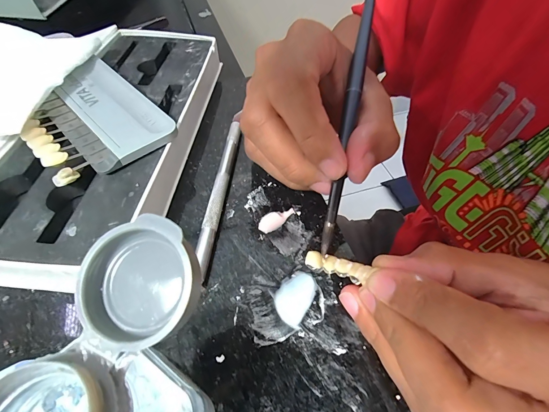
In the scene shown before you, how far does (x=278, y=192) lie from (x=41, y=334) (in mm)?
132

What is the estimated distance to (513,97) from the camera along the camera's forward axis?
0.205m

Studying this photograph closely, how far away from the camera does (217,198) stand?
0.534 ft

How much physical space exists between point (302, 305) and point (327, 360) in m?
0.025

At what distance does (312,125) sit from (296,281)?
0.074 metres

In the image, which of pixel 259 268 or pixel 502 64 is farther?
pixel 502 64

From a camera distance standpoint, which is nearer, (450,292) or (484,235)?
(450,292)

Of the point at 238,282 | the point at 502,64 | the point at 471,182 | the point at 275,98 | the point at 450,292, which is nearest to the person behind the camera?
the point at 450,292

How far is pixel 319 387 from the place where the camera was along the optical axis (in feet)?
0.382

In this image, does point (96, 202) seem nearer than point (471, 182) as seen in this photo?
Yes

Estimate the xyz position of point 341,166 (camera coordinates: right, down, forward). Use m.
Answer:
(0.030, -0.017, 0.128)

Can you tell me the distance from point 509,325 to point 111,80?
0.231m

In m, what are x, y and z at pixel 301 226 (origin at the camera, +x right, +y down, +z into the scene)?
(0.015, 0.012, 0.162)

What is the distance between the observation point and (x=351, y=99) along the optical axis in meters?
0.146

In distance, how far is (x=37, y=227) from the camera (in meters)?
0.130

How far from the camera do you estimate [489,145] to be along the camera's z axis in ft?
0.753

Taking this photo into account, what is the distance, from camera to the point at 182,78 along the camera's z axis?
0.671ft

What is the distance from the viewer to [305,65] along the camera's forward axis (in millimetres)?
119

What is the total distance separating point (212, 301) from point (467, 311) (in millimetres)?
101

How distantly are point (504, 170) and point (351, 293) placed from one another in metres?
0.186

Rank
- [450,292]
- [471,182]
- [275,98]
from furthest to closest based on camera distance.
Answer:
[471,182]
[275,98]
[450,292]

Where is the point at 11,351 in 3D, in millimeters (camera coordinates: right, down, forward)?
(-110, 61, 120)

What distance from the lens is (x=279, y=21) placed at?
120.8 cm
